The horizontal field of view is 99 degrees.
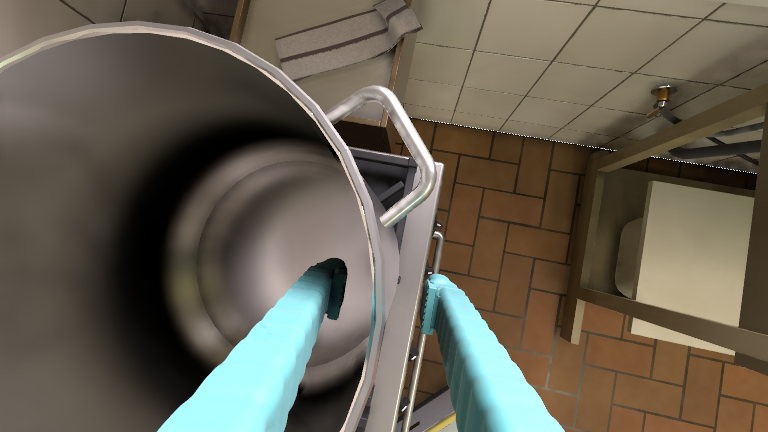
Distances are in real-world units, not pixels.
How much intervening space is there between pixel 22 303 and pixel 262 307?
251 millimetres

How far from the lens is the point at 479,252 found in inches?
52.87

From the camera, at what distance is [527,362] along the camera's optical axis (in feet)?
4.242

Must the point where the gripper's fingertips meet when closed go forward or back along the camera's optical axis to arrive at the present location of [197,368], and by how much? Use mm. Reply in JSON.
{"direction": "forward", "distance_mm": 105}

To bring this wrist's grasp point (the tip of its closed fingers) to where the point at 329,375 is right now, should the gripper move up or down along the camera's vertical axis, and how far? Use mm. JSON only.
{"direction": "down", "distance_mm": 125}

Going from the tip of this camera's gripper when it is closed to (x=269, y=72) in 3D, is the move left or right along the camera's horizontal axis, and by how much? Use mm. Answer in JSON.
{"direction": "left", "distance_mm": 64}

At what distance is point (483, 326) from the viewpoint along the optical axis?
0.617ft

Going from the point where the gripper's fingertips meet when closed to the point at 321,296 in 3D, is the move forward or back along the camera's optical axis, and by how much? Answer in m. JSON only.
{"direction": "back", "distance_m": 0.086}

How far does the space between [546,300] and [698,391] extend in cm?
62.7

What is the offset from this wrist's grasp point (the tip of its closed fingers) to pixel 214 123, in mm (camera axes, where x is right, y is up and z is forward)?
(-173, 165, 44)

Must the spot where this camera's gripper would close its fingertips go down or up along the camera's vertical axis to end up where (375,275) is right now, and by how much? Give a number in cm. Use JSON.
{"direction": "up", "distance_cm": 3.9}

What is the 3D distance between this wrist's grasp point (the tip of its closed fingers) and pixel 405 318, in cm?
24.1

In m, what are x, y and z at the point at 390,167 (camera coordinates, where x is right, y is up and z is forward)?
(0.011, 0.079, 0.536)

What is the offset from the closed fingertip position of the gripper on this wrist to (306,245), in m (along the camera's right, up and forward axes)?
(-0.114, 0.026, 0.192)

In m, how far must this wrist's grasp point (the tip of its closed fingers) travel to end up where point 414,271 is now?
0.232

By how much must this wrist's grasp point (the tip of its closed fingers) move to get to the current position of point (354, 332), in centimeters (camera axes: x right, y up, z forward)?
(-4.2, -9.6, 17.6)

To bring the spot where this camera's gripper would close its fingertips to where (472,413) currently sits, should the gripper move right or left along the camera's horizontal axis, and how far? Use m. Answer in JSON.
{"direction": "right", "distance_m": 0.032}

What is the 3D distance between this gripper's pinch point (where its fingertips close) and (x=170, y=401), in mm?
250

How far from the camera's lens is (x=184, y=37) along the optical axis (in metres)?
0.193

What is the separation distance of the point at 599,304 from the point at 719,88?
0.663 meters
